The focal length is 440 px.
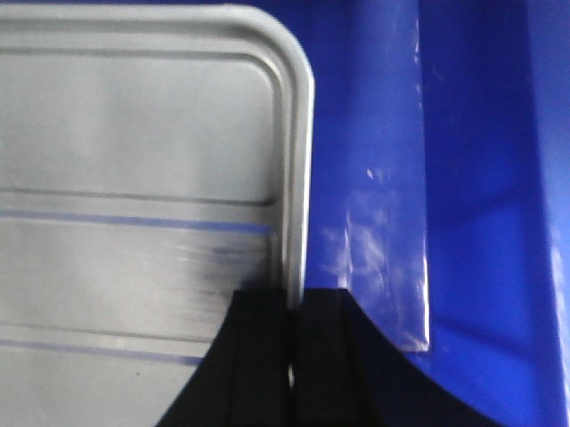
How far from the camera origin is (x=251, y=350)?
0.280 feet

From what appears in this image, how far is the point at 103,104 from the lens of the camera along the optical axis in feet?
0.401

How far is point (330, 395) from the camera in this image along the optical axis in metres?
0.075

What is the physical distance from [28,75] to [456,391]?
0.747 ft

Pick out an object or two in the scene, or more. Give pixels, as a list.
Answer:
- blue box wall [472,178]

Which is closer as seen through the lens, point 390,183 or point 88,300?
point 88,300

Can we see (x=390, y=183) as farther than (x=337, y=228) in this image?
No

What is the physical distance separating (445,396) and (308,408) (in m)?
0.021

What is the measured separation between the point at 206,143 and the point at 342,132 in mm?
229

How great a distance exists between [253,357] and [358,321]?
2.4cm

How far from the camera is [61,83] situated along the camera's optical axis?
12.2 centimetres

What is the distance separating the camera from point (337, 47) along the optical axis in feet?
1.060

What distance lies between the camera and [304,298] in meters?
0.106

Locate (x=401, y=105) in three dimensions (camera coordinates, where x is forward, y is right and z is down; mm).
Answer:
(310, 82, -66)

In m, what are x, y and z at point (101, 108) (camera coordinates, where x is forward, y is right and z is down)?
(0.122, -0.050, -0.025)

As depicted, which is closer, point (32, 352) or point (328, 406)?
point (328, 406)

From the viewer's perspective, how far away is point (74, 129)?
4.90 inches

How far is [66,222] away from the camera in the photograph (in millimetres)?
129
